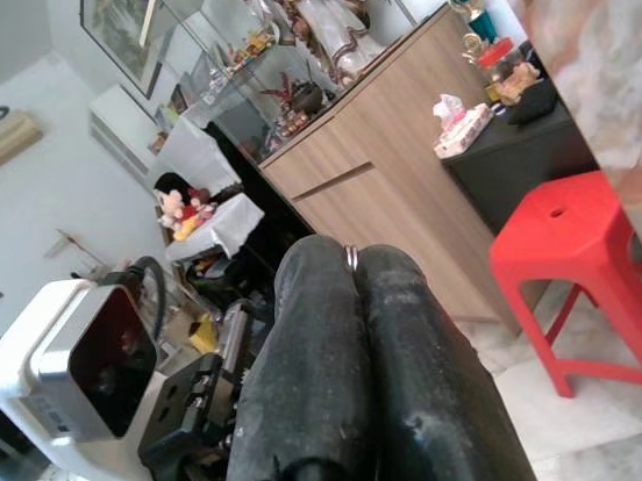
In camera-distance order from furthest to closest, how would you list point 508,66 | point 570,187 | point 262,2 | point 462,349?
point 262,2, point 508,66, point 570,187, point 462,349

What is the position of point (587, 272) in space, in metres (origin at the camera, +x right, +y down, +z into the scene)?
(0.429, 0.052, 0.738)

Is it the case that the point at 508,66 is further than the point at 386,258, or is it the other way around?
the point at 508,66

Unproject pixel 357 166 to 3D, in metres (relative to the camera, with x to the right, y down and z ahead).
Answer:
(0.087, -0.176, 1.122)

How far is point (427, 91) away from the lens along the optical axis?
109.2 cm

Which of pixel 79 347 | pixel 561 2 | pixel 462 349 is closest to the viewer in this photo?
pixel 462 349

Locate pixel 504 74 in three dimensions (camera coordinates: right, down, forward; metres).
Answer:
(0.408, -0.369, 1.032)

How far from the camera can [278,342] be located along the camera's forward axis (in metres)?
0.06

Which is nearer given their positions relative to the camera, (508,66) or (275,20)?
(508,66)

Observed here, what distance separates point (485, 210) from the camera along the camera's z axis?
108.1 centimetres

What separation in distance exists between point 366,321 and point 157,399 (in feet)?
0.48

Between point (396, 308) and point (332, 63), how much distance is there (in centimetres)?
143.9

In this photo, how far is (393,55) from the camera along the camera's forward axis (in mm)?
1082

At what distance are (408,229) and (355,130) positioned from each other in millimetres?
270

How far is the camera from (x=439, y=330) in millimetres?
65

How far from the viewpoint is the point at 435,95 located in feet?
3.60

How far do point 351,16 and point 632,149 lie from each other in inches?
47.33

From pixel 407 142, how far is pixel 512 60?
0.928 feet

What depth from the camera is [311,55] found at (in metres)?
1.48

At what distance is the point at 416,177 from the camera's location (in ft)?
3.54

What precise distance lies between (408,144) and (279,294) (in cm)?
103.9

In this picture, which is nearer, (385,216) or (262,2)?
(385,216)

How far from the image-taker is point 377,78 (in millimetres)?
1069
